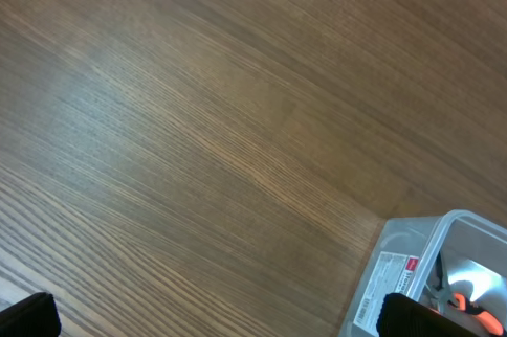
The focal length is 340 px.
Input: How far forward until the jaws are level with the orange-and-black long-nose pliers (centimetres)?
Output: 21.6
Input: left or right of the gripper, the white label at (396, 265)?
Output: right
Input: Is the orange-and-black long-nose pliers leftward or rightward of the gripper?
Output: right
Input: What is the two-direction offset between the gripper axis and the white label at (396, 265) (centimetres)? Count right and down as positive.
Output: [16.7, 13.5]
